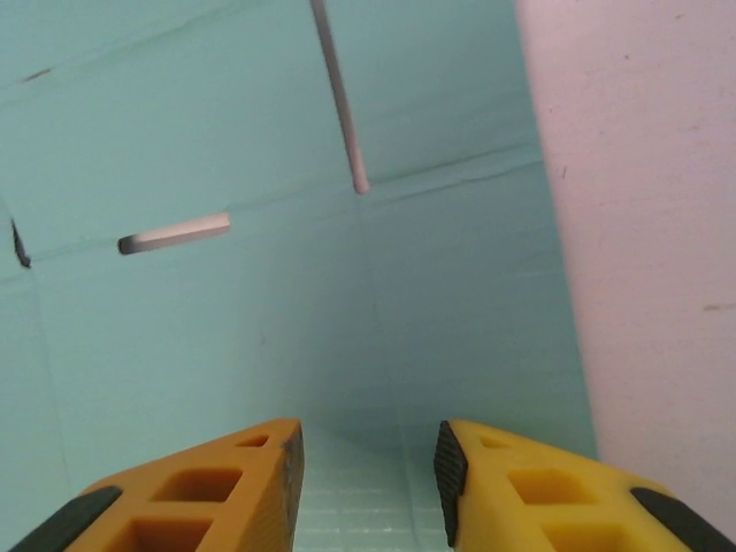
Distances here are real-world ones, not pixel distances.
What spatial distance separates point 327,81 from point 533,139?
0.046 meters

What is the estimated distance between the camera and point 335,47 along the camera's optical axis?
9.8 cm

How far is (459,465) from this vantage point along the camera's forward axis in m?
0.078

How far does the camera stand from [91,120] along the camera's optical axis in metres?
0.124

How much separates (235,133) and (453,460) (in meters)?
0.087

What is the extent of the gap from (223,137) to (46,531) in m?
0.085

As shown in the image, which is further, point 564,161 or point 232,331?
point 232,331

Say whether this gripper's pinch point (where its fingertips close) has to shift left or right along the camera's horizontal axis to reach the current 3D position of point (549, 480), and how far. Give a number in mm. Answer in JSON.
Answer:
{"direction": "right", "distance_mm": 28}

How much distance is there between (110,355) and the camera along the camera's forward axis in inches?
4.96

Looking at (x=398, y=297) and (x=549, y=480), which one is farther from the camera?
(x=398, y=297)

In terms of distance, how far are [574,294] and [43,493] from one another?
16.3 centimetres

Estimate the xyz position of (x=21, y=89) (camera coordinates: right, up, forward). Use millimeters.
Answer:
(-103, 55, 132)

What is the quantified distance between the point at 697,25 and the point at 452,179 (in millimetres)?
48

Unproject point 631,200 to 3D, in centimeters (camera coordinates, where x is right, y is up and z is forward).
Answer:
(4.7, 1.4, 8.1)

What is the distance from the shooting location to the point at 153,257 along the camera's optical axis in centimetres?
11.9

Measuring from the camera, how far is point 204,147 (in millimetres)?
112

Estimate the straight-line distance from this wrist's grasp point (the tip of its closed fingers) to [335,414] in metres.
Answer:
0.014

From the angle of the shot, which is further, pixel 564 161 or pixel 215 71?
pixel 215 71

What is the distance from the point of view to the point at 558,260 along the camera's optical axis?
0.280 ft

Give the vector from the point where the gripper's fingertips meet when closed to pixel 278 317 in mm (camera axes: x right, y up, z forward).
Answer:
(-23, 25, 14)

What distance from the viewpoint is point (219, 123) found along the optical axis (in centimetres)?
11.0

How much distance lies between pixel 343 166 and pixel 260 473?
63mm

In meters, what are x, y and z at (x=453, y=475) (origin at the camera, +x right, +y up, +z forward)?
(0.015, -0.037, 0.083)

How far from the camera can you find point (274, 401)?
109mm

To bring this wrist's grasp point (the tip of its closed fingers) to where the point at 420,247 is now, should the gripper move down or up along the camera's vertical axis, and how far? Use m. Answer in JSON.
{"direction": "up", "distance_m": 0.041}
